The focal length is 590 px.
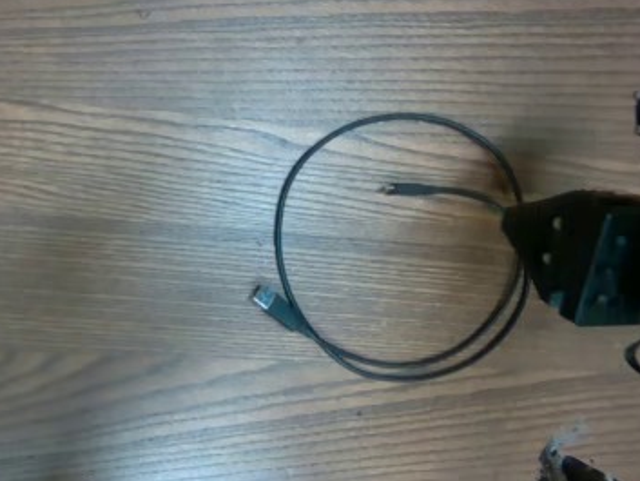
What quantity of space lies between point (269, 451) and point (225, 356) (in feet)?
0.25

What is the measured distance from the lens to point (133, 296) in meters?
0.39

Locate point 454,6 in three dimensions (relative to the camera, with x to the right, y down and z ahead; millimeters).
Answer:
(93, -165, 438)

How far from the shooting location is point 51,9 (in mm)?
365

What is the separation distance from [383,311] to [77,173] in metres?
0.23

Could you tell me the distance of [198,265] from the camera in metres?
0.40

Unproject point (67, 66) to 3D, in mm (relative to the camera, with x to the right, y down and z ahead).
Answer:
(-162, -112, 369)

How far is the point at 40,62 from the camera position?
36.4 centimetres

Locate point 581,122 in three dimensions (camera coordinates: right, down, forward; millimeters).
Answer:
(194, -88, 468)

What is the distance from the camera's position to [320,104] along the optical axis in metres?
0.41

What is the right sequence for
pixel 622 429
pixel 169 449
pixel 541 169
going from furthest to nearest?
pixel 622 429 → pixel 541 169 → pixel 169 449

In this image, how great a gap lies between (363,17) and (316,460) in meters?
0.32

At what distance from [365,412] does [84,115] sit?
0.936ft

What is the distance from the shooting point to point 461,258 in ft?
1.47

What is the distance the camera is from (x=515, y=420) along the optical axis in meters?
0.47

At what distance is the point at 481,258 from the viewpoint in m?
0.45

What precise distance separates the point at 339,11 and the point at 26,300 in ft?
0.94

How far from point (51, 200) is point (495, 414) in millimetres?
360

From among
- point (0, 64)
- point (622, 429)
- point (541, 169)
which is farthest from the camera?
point (622, 429)

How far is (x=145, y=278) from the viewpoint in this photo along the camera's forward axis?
0.39 meters

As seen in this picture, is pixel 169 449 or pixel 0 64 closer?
pixel 0 64

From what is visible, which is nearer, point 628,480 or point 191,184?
point 191,184
